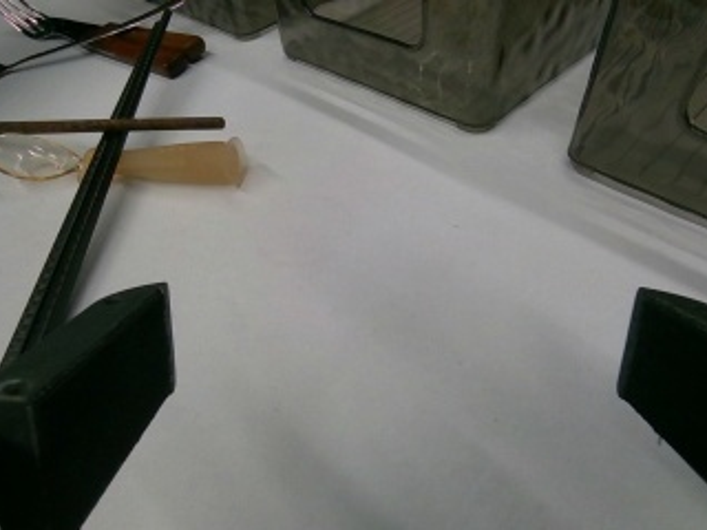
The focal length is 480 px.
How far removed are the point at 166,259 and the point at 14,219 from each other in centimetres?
8.9

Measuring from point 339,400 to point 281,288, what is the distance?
5.0cm

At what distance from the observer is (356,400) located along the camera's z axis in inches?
5.69

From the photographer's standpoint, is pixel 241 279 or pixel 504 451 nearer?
pixel 504 451

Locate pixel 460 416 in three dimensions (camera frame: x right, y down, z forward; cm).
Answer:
(3.1, 4.3, 13.8)

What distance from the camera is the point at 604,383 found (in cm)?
13.9

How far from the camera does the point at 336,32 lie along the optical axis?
0.246m

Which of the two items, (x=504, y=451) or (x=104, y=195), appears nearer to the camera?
(x=504, y=451)

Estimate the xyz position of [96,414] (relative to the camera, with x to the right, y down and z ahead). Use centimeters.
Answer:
(-3.5, 2.0, 6.5)

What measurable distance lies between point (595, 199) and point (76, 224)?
20.6cm

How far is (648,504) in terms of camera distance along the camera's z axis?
0.388ft

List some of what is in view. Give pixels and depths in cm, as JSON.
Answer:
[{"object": "pale plastic spoon", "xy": [184, 162], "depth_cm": 21.5}]

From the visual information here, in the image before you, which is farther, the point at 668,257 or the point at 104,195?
the point at 104,195

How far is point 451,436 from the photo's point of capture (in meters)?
0.134

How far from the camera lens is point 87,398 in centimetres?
6.3

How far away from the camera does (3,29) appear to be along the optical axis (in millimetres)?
385

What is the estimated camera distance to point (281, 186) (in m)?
0.213

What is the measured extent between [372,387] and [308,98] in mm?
173
